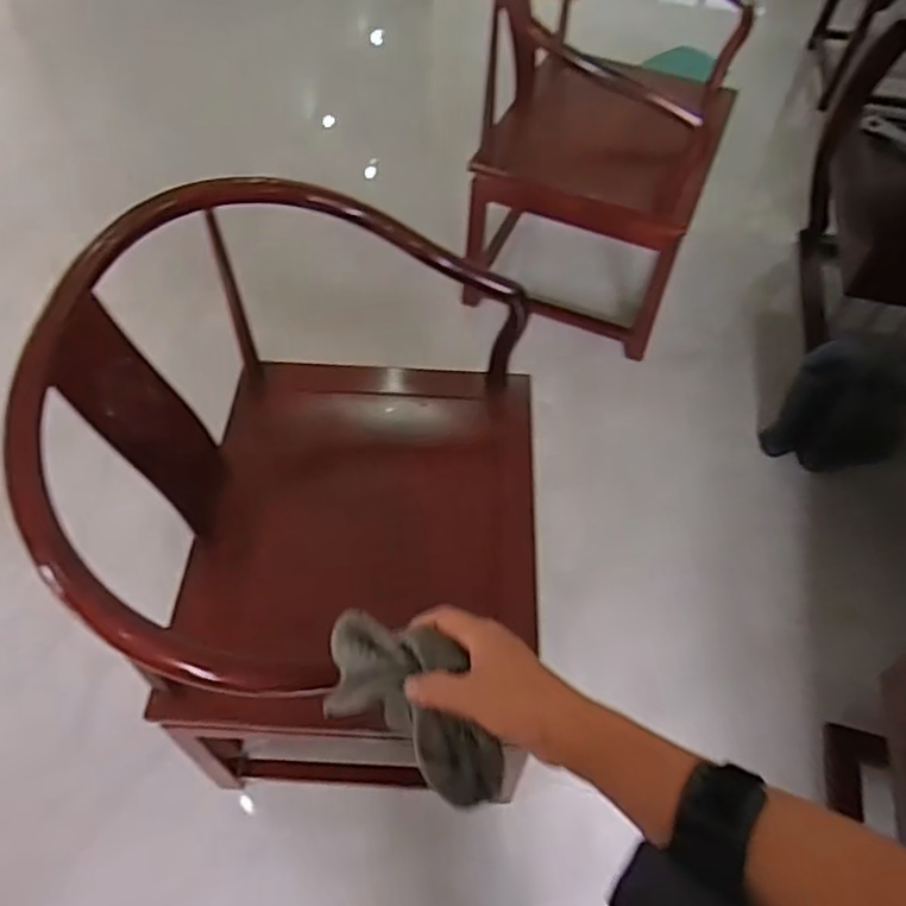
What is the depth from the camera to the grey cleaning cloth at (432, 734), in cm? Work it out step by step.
Edges: (330, 635), (506, 764)
Physical size across the view ≈ 14.7 cm
Size in the image = √((506 − 330)² + (764 − 635)²) = 218 px
Focal length ≈ 730 px
Depth = focal length × physical size / size in the image = 730 × 14.7 / 218 = 49.2 cm
